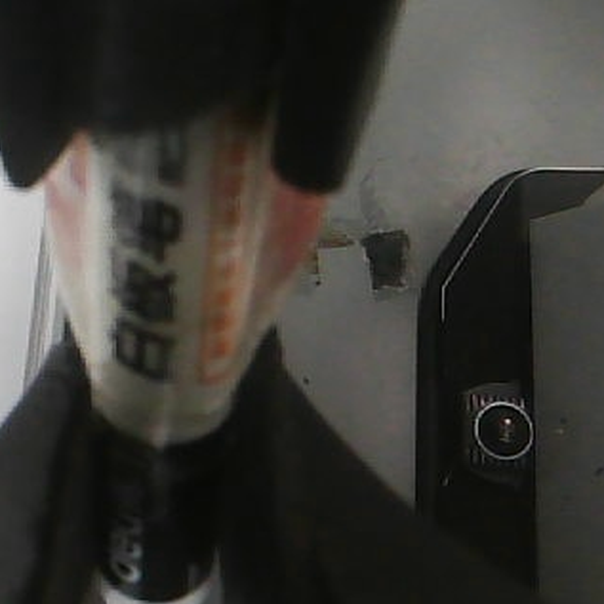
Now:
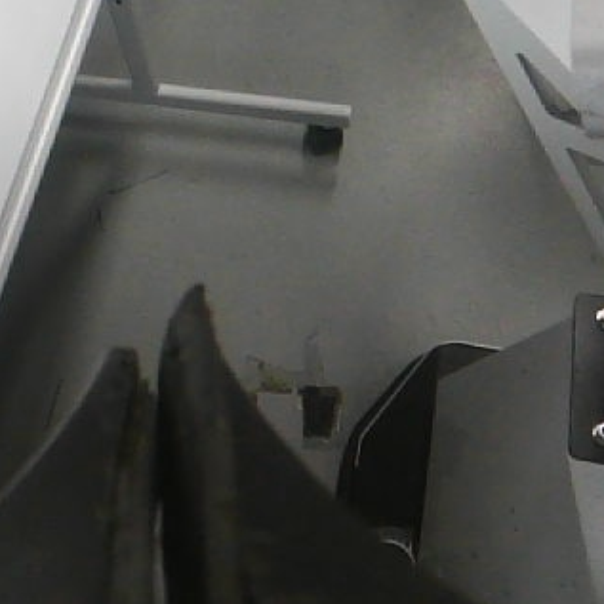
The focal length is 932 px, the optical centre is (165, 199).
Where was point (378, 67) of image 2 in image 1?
out of view
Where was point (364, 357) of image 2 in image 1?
[427, 191]
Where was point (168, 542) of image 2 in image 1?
on the gripper
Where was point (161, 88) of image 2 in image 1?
out of view
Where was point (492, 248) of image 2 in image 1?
[553, 46]
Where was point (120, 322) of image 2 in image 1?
hidden
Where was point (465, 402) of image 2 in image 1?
[581, 255]
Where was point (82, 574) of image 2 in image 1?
on the gripper
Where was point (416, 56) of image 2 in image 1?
out of view
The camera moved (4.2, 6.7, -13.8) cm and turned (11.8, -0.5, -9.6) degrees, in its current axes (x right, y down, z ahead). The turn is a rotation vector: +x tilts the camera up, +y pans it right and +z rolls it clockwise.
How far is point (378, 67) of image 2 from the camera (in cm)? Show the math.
Match in image 1: out of view, so can't triangulate
Depth by eye ≈ 149.1 cm
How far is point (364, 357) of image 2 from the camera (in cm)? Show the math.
Match in image 1: (427, 191)
Lens distortion: small
Corrected for the turn = (427, 191) rotated by (-11.8, 0.5, 9.6) degrees = (424, 431)
Shift in y = 431 - 357 = 74 px
Pixels from centre = 431 - 199 = 232 px
Depth = (focal length · move down - pixels from centre · move ahead) / shift = (932 · 6.7 - 232 · (-13.8)) / 74 = (6244.4 - (-3201.6)) / 74 = 9446 / 74 = 127.6 cm
